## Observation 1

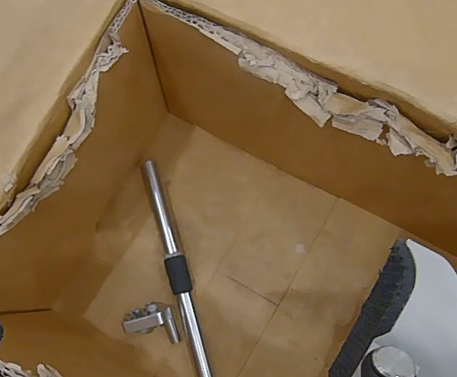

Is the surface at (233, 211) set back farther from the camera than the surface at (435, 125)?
yes
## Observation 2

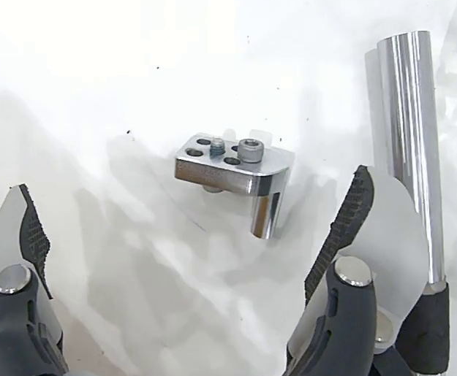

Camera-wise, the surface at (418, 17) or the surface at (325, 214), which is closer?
surface at (418, 17)
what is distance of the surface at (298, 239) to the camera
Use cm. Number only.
15.4
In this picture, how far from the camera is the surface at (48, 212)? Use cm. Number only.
18.4
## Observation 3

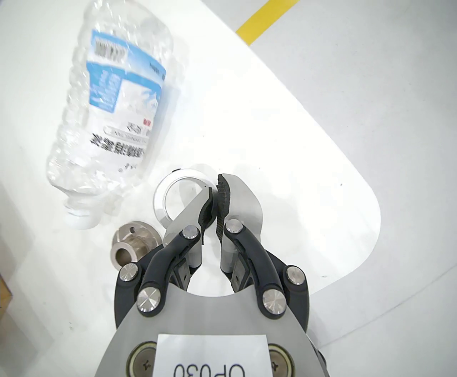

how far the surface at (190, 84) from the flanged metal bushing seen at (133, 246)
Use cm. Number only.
15.4
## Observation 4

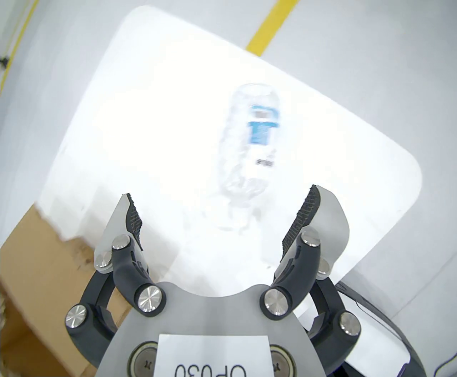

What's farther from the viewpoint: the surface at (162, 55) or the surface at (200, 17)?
surface at (200, 17)
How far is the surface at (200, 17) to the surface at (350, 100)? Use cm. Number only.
93.1
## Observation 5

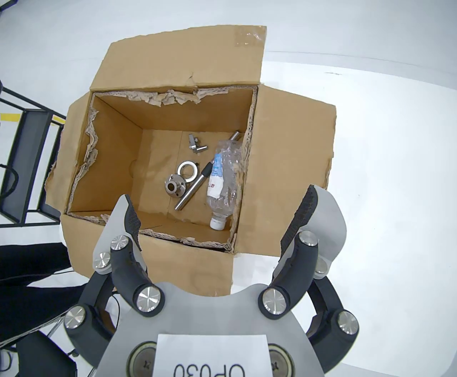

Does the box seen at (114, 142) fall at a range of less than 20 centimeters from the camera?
no
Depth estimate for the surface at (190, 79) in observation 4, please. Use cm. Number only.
30.2
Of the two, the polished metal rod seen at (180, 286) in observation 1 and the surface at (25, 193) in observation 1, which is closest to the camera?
surface at (25, 193) in observation 1
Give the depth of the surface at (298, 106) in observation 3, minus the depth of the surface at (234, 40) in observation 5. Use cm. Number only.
-11.6
